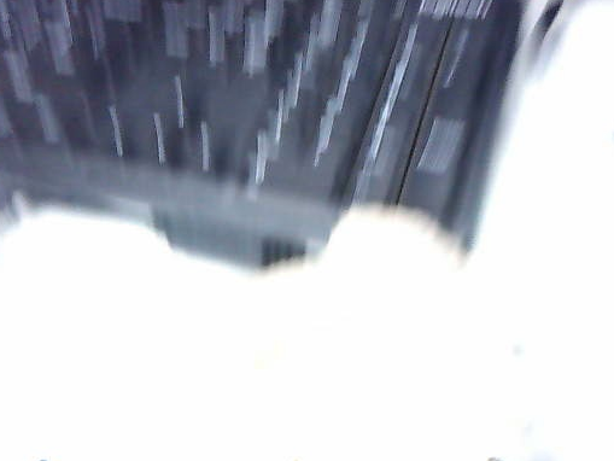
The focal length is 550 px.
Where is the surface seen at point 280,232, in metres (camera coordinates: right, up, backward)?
(-0.009, -0.001, -0.183)

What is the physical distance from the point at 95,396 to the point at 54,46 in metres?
0.16

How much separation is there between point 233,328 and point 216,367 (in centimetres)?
1.4

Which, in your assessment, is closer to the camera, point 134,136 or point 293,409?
point 293,409

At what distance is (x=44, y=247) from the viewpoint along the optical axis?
0.703 feet

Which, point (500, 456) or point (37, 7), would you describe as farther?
point (37, 7)

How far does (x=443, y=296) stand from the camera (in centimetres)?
17.5

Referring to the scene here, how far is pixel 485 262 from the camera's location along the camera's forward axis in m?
0.18

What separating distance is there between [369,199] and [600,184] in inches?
3.32

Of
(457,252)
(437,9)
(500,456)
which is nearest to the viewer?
(500,456)

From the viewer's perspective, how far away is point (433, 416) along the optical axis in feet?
0.50

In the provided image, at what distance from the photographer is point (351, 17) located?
23.0cm

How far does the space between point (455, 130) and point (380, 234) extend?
0.156ft

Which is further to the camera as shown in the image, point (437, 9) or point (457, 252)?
point (437, 9)

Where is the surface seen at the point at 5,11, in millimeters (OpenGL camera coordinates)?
(-145, 105, -271)

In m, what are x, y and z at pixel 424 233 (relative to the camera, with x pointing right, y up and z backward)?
(0.038, -0.001, -0.179)

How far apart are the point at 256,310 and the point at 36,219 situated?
105 mm

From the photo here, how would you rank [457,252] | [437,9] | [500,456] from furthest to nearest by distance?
[437,9]
[457,252]
[500,456]

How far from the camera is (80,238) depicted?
21.5 centimetres

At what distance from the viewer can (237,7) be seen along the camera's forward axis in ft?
0.80

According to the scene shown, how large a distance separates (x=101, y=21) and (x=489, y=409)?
0.751 ft

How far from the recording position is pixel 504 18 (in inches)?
8.71

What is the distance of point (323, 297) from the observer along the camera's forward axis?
7.12 inches
